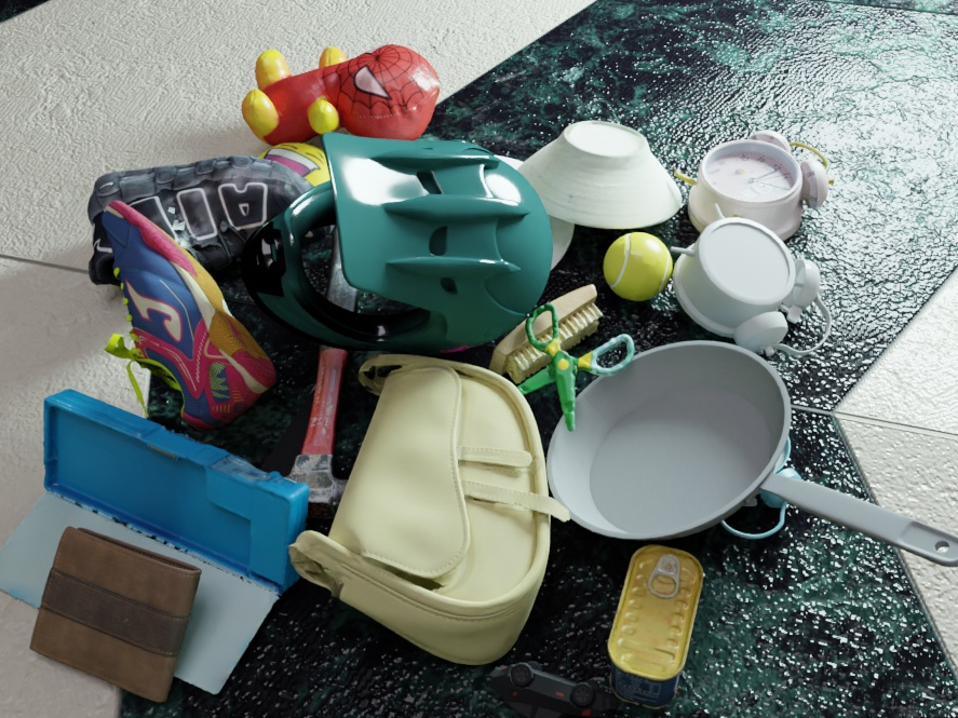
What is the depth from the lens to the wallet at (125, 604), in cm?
73.3
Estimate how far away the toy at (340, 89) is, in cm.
111.5
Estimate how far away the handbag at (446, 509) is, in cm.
75.9
